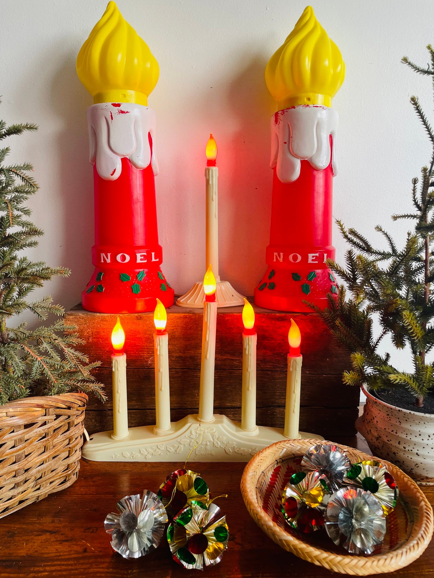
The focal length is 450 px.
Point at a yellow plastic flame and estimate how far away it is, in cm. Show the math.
Pixel: (305, 66)
Edge pixels: (295, 105), (311, 7)
Span in the image = sqrt((311 - 295)**2 + (105 - 7)**2) = 99 px
Physical span ~ 16.6 cm
Depth = focal length * physical span / span in the image = 450 * 16.6 / 99 = 75.5 cm
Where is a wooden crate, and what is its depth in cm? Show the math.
Pixel: (184, 367)
Edge pixels: (82, 349), (357, 390)
Span in the image = sqrt((357 - 82)**2 + (390 - 349)**2) = 278 px
Physical span ~ 47.8 cm
Depth = focal length * physical span / span in the image = 450 * 47.8 / 278 = 77.4 cm
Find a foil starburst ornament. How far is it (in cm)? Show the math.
Pixel: (198, 536)
Edge pixels: (189, 569), (210, 503)
Span in the image = sqrt((210 - 189)**2 + (569 - 503)**2) = 69 px
Physical span ~ 8.1 cm
Depth = focal length * physical span / span in the image = 450 * 8.1 / 69 = 52.8 cm
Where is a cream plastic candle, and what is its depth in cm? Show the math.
Pixel: (208, 349)
Edge pixels: (206, 420), (210, 266)
Span in the image = sqrt((210 - 206)**2 + (420 - 266)**2) = 154 px
Physical span ~ 24.5 cm
Depth = focal length * physical span / span in the image = 450 * 24.5 / 154 = 71.6 cm
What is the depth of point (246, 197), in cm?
88.5
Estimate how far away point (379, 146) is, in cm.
87.9
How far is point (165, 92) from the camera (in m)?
0.855
